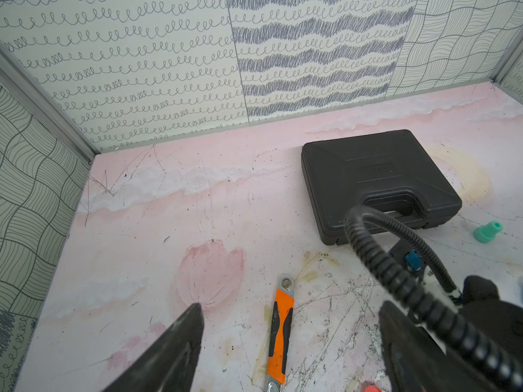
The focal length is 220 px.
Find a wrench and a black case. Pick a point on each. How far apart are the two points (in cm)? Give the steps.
Wrench: pixel (280, 336), depth ≈ 29.3 cm
Black case: pixel (372, 180), depth ≈ 37.5 cm
Offset across the image ≈ 25.0 cm
Depth offset = 37.5 - 29.3 = 8.2 cm
Total distance = sqrt(offset across the image^2 + depth offset^2) = sqrt(25.0^2 + 8.2^2) = 26.3 cm
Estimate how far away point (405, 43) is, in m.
0.558
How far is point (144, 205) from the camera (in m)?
0.430
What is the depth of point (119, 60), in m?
0.426
